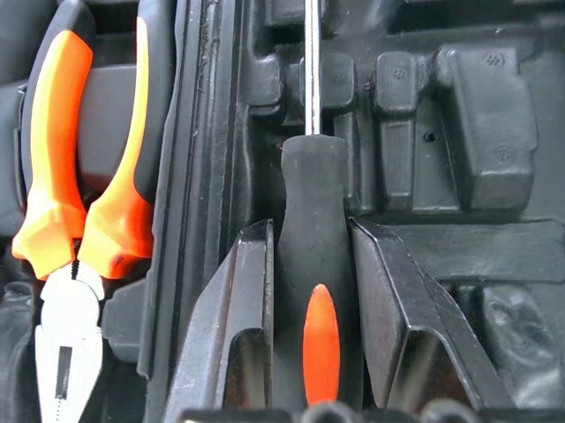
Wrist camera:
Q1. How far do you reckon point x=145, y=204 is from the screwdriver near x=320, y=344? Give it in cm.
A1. 6.9 centimeters

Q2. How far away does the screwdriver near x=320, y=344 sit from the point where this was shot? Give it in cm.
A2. 7.5 centimeters

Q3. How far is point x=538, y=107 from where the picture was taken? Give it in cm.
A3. 10.9 centimeters

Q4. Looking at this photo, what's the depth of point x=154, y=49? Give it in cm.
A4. 11.6 centimeters

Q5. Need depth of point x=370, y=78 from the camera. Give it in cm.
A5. 11.2 centimeters

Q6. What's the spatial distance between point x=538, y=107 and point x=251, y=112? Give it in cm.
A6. 9.2 centimeters

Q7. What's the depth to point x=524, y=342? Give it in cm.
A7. 9.2 centimeters

